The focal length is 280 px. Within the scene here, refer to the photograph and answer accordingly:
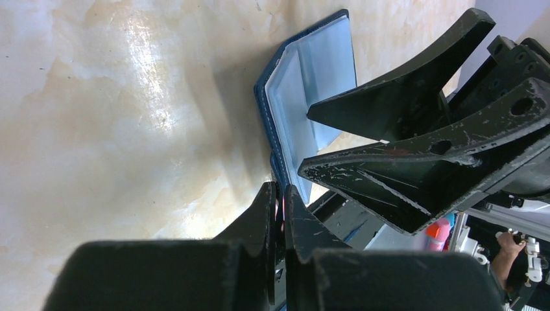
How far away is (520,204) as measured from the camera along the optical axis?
0.385 meters

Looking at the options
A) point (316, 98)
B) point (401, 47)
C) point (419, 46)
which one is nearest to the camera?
point (316, 98)

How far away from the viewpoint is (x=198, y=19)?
14.6 cm

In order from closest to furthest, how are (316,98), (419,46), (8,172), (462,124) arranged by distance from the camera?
1. (8,172)
2. (462,124)
3. (316,98)
4. (419,46)

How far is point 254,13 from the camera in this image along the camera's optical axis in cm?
17.1

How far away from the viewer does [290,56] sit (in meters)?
0.190

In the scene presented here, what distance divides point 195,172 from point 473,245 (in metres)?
1.478

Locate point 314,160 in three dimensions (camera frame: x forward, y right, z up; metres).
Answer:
(0.166, 0.020, -0.003)

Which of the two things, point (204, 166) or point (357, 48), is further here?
point (357, 48)

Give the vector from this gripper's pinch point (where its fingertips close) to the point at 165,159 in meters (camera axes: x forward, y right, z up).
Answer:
(0.004, -0.062, 0.017)

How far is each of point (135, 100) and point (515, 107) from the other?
0.551ft

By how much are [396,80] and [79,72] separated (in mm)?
176

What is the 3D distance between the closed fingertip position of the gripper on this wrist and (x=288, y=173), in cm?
2.6

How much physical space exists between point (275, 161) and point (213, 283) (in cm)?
13.5

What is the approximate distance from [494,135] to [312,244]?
95 mm

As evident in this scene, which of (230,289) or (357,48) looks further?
(357,48)

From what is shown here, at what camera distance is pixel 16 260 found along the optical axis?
0.115 metres

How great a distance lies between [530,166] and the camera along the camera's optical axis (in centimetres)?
12.3

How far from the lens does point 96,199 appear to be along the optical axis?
132mm

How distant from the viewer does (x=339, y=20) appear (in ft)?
0.743

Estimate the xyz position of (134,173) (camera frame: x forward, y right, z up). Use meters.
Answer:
(0.142, -0.074, -0.009)

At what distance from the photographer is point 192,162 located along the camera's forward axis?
0.546ft

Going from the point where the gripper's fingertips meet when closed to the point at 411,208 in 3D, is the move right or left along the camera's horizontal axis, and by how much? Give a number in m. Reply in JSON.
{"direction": "right", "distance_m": 0.080}

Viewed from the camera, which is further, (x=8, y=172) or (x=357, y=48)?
(x=357, y=48)

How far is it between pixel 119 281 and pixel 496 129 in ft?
0.456

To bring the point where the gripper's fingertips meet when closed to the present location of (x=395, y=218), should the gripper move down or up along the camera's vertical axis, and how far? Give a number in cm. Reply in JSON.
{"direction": "down", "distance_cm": 1.9}

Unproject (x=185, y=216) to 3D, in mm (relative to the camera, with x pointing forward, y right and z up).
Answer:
(173, -58, -38)
